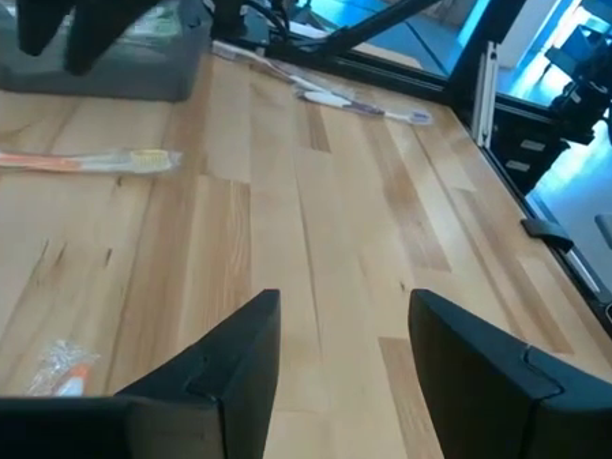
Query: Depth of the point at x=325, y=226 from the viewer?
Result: 14.7 inches
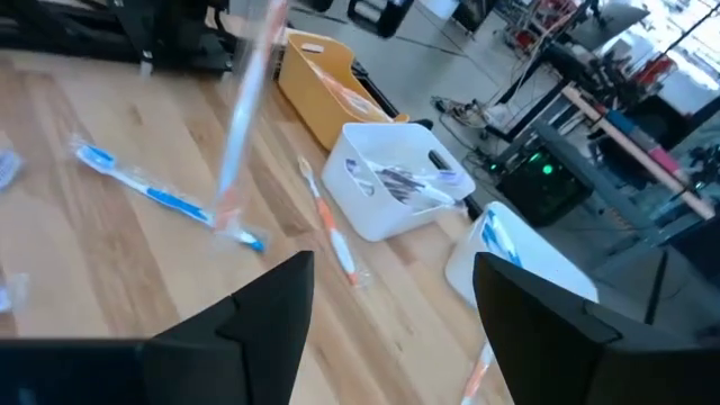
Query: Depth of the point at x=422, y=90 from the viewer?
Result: 140.8 inches
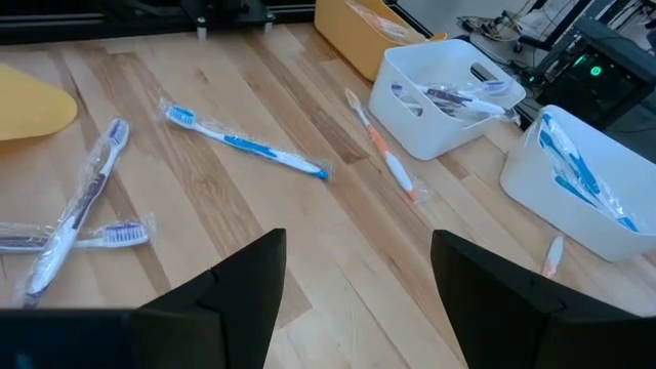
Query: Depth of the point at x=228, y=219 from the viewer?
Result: 12.1 inches
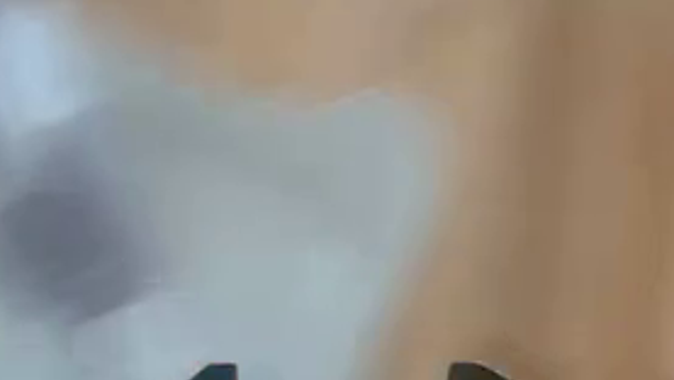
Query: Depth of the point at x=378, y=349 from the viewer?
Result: 11.0 inches
